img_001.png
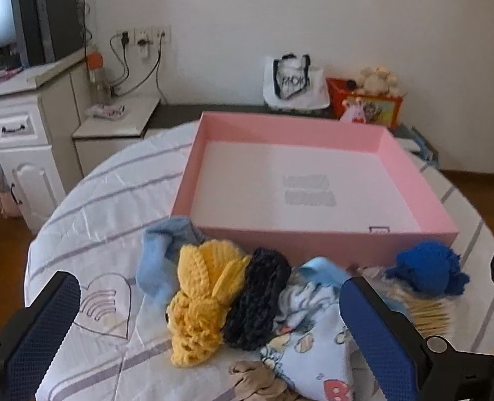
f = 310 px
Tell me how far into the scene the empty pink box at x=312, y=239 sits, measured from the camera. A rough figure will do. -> 23 cm
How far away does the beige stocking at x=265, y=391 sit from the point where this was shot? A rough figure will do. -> 15 cm
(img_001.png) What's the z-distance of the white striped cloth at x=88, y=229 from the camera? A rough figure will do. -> 26 cm
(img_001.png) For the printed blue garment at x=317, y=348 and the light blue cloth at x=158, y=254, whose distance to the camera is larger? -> the light blue cloth
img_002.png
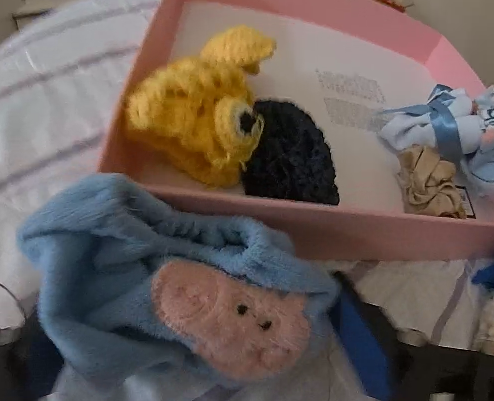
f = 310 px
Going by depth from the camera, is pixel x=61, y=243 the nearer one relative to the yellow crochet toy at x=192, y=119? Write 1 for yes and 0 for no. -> 1
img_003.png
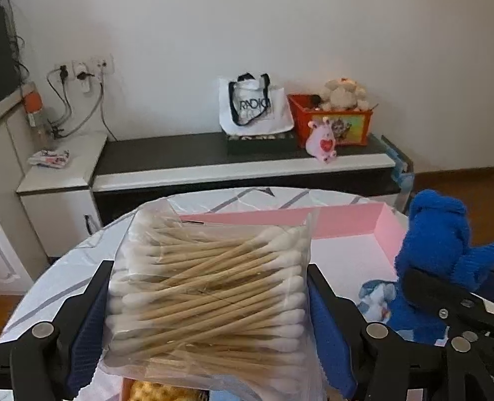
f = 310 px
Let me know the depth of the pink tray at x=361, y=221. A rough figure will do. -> 39 cm
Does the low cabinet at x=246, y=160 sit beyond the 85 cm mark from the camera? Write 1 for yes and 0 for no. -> 1
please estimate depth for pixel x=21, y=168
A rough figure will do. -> 92 cm
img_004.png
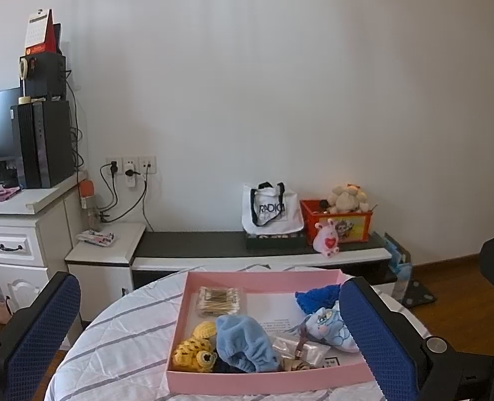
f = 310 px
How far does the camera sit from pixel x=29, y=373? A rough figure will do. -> 6 cm
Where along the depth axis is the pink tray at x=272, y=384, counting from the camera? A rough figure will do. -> 33 cm
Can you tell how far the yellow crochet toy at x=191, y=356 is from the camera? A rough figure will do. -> 35 cm
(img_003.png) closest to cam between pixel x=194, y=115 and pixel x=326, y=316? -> pixel x=326, y=316
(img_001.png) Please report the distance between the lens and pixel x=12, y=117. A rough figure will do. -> 82 cm
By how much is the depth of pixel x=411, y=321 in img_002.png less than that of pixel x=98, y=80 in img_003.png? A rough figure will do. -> 92 cm
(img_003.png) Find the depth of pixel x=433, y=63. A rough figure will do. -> 128 cm
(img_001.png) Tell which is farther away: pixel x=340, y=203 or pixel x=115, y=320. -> pixel x=340, y=203
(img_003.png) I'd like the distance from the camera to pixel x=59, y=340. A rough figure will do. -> 7 cm
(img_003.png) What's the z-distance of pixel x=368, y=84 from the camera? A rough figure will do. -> 129 cm
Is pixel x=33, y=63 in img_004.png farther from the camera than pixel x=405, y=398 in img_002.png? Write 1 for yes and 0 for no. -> 1
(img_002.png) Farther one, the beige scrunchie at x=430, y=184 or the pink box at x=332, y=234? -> the beige scrunchie
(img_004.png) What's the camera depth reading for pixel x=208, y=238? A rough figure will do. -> 147 cm
